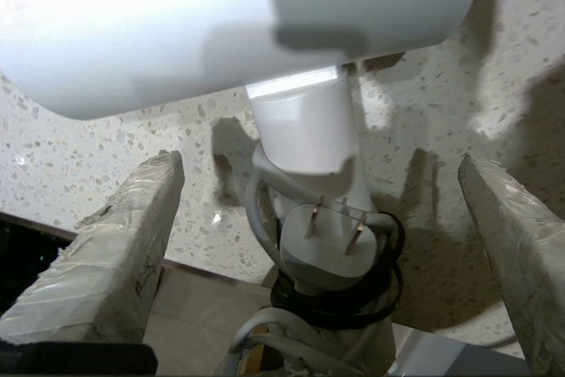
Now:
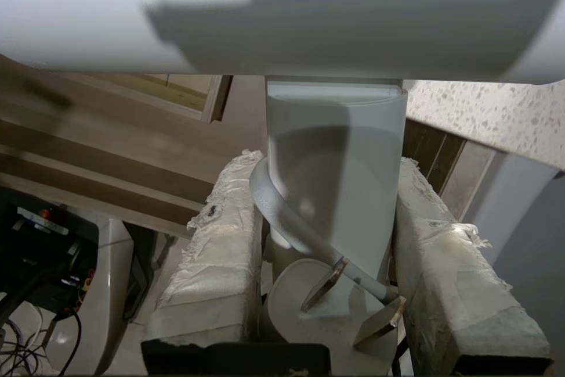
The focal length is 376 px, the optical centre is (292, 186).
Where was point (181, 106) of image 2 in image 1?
hidden
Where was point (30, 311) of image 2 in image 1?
hidden
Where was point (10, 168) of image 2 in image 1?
hidden
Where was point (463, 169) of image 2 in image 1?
hidden
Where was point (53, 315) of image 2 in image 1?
hidden
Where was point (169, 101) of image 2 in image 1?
hidden
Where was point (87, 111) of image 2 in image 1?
hidden
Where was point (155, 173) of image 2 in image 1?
hidden
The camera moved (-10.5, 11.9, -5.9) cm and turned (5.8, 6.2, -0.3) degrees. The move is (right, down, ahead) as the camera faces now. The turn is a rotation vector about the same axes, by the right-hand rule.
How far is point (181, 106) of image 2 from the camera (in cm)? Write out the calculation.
Match in image 1: hidden, so can't triangulate
Estimated depth ≈ 68.8 cm
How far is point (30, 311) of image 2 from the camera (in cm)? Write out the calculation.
Match in image 1: hidden, so can't triangulate
Estimated depth ≈ 118.2 cm
